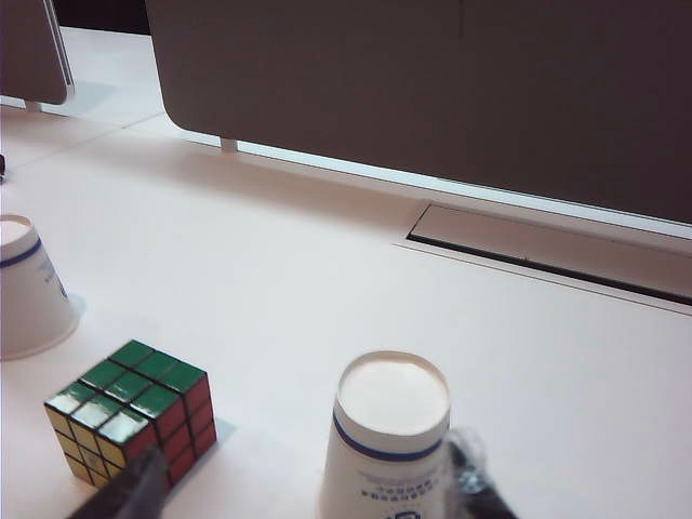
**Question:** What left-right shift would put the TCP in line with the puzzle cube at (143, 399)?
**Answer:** left 10.0 cm

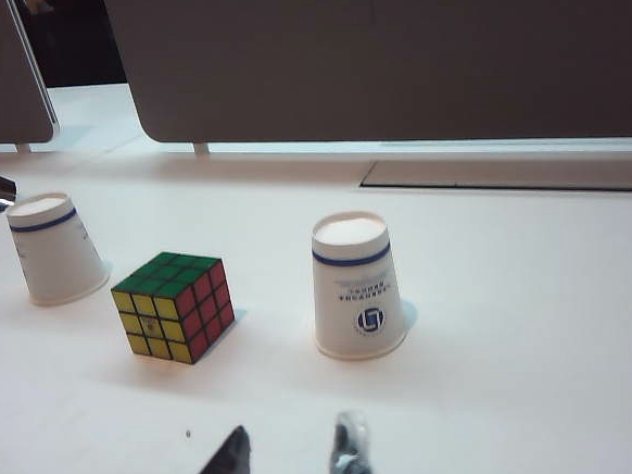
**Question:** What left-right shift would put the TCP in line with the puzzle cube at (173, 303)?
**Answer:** left 10.9 cm

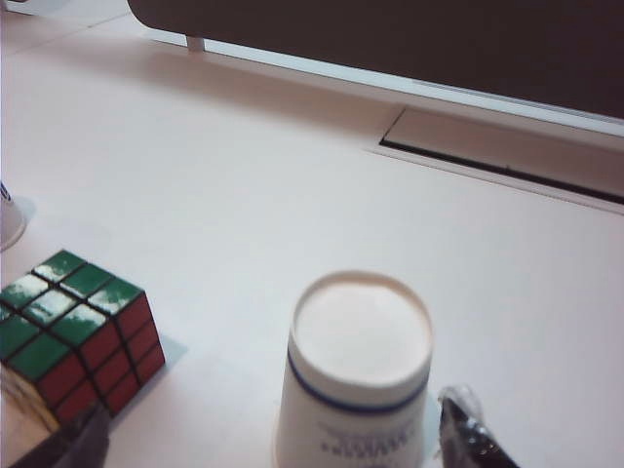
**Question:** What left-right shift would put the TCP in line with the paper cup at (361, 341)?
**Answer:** right 2.3 cm

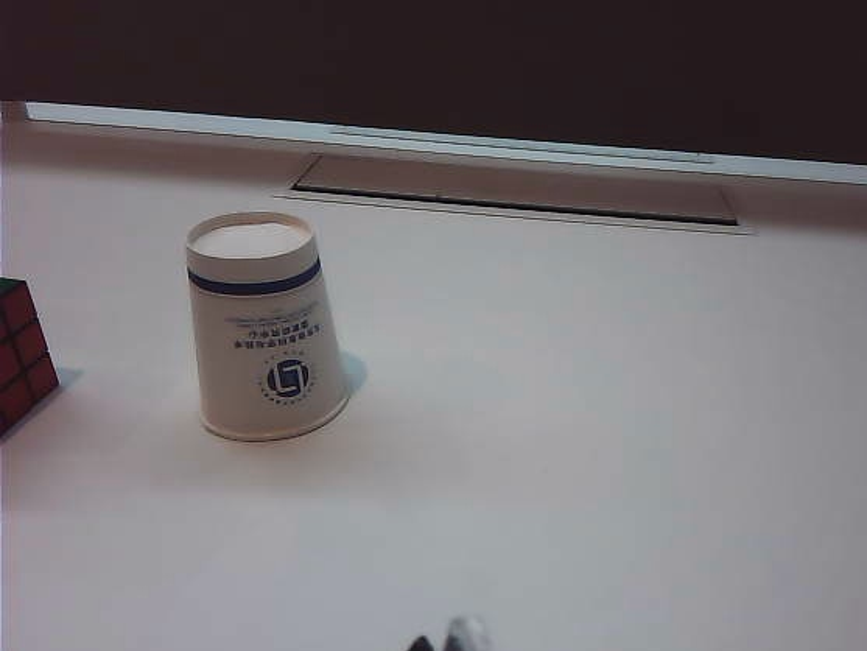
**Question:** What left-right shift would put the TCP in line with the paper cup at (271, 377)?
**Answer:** left 10.0 cm

